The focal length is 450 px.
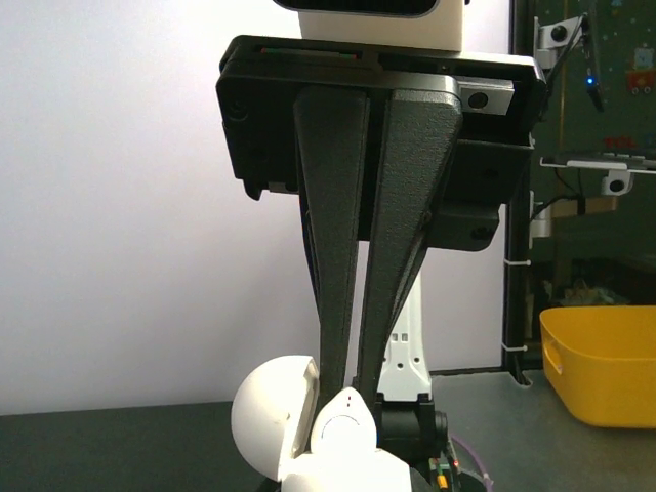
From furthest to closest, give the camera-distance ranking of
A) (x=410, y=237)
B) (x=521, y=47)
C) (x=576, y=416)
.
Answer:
(x=521, y=47) → (x=576, y=416) → (x=410, y=237)

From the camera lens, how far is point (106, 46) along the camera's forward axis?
722 millimetres

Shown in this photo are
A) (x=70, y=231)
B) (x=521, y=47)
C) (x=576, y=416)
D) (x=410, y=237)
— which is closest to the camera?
(x=410, y=237)

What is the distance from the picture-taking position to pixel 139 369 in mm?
825

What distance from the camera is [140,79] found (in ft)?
2.403

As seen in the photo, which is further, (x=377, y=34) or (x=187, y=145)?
(x=187, y=145)

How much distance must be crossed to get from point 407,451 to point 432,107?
42.5cm

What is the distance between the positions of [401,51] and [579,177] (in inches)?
29.80

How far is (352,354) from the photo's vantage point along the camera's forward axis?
32.35 inches

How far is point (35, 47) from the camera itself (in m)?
0.722

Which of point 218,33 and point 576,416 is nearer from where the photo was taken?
point 576,416

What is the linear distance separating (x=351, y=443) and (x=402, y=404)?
1.238 feet

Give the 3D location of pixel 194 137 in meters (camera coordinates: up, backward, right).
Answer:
(0.180, -0.751, -0.222)

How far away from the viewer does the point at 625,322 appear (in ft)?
2.480

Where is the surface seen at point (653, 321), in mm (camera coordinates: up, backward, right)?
(-132, -750, 570)

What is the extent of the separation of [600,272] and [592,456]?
1756 millimetres

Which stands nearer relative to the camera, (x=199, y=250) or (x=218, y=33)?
(x=218, y=33)

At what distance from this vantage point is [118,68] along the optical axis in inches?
28.70

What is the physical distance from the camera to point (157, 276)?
2.609 ft

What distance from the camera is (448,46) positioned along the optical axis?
133mm

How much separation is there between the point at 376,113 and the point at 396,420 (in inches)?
15.80

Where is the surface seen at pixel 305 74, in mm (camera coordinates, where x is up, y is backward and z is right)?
(48, -125, -6)

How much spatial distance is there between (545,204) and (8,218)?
0.914 metres
